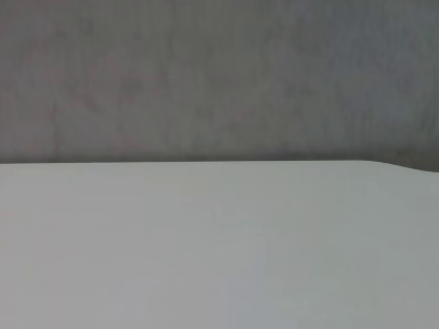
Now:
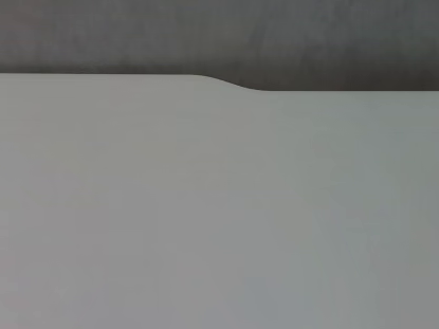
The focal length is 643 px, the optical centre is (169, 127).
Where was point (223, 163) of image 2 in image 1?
[408, 237]
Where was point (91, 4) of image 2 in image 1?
[248, 88]
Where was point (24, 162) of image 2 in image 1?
[186, 232]
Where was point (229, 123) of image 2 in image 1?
[407, 201]
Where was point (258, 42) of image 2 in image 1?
[430, 124]
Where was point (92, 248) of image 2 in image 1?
[266, 311]
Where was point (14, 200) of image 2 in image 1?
[178, 265]
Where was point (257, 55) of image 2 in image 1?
[429, 138]
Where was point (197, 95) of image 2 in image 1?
[366, 177]
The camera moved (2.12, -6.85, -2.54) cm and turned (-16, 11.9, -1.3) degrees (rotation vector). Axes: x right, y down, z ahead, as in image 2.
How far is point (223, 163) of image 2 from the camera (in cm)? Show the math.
Same point in image 1: (408, 237)
Lens distortion: small
With the camera's turn undone = (408, 237) rotated by (16, -11.9, 1.3) degrees = (262, 58)
Disparity in y = 58 - 163 = -105 px
Pixels from centre = 58 - 127 = -69 px
Depth = (focal length * move down - pixels from centre * move ahead) / disparity = (643 * (-6.85) - (-69) * (-2.54)) / (-105) = (-4404.55 - 175.26) / (-105) = -4579.81 / (-105) = 43.6 cm
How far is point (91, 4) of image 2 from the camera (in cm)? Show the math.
Same point in image 1: (248, 88)
Lens distortion: small
With the camera's turn undone = (248, 88) rotated by (16, -11.9, 1.3) degrees = (117, -100)
Disparity in y = -100 - 4 = -104 px
Pixels from centre = -100 - 127 = -227 px
Depth = (focal length * move down - pixels from centre * move ahead) / disparity = (643 * (-6.85) - (-227) * (-2.54)) / (-104) = (-4404.55 - 576.58) / (-104) = -4981.13 / (-104) = 47.9 cm
